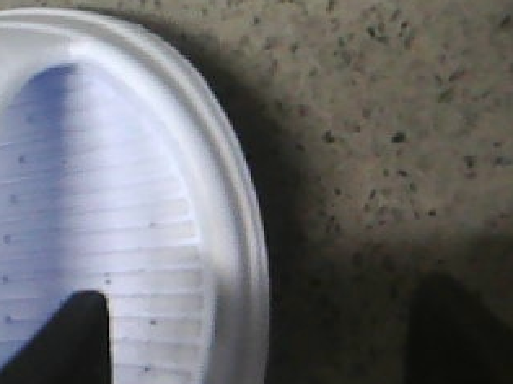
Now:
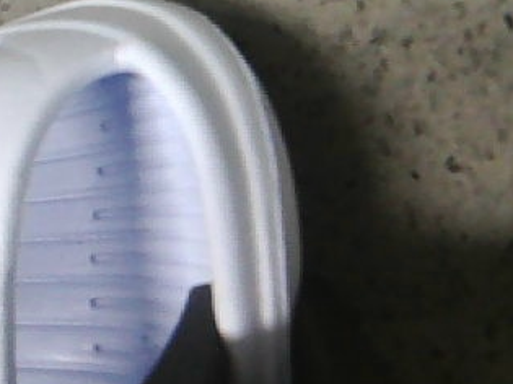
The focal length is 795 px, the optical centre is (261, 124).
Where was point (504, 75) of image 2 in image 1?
[367, 70]
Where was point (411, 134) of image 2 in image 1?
[296, 116]
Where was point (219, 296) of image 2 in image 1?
moved
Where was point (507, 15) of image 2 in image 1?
[369, 28]
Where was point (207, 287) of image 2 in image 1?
moved
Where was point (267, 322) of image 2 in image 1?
moved
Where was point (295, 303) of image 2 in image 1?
on the gripper
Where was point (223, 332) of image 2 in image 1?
moved
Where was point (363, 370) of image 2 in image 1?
on the gripper
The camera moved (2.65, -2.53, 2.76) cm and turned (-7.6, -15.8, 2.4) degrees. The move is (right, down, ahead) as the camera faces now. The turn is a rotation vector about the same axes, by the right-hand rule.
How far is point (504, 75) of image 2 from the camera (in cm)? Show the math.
Same point in image 1: (367, 70)
Lens distortion: small
With the camera's turn undone = (367, 70) rotated by (7.6, 15.8, -2.4) degrees = (605, -57)
Disparity in y = -57 − 75 = -132 px
Pixels from centre = -57 − 124 = -181 px
Depth = (focal length × move down − pixels from centre × move ahead) / disparity = (795 × (-2.53) − (-181) × 2.76) / (-132) = (-2011.35 − (-499.56)) / (-132) = -1511.79 / (-132) = 11.5 cm
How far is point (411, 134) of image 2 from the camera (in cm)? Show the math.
Same point in image 1: (296, 116)
Lens distortion: small
With the camera's turn undone = (296, 116) rotated by (7.6, 15.8, -2.4) degrees = (523, -1)
Disparity in y = -1 − 134 = -135 px
Pixels from centre = -1 − 124 = -125 px
Depth = (focal length × move down − pixels from centre × move ahead) / disparity = (795 × (-2.53) − (-125) × 2.76) / (-135) = (-2011.35 − (-345)) / (-135) = -1666.35 / (-135) = 12.3 cm
